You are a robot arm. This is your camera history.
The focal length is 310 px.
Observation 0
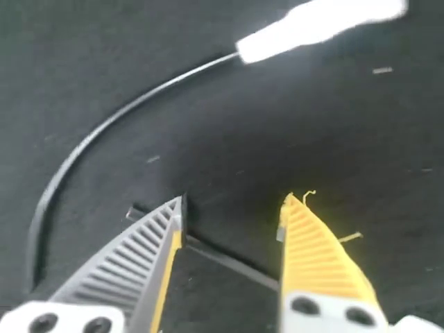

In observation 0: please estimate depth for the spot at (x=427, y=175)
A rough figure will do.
Approximately 0.12 m.

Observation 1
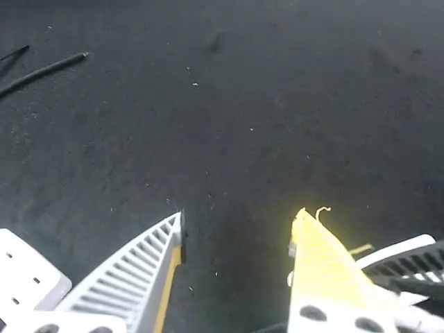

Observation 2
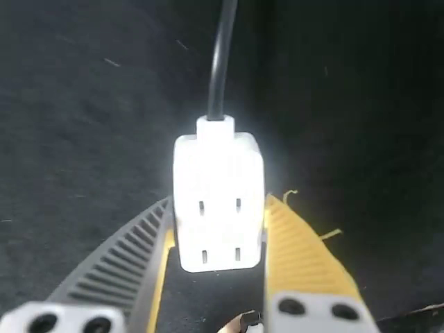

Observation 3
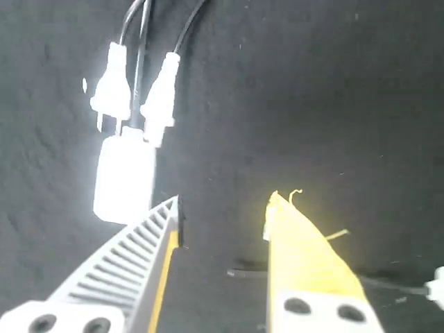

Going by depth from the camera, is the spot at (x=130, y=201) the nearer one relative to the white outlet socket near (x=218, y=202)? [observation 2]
no

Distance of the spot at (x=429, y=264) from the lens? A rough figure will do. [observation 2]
I'd estimate 0.19 m.

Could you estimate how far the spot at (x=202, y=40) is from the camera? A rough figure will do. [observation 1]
That's 0.29 m.

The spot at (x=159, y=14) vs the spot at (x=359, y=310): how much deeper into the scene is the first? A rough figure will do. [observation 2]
That's about 0.04 m.

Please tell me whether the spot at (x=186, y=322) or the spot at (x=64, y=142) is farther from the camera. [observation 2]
The spot at (x=186, y=322) is more distant.

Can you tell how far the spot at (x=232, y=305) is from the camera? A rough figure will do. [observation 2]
About 0.20 m from the camera.

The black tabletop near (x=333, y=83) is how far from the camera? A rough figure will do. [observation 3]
Depth: 0.19 m.

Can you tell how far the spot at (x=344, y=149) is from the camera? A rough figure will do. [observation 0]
The spot at (x=344, y=149) sits about 0.12 m away.

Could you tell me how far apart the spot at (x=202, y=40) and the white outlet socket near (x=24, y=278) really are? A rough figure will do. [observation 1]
It comes to 0.23 m.

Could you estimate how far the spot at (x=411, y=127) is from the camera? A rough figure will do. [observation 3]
It's about 0.19 m away.

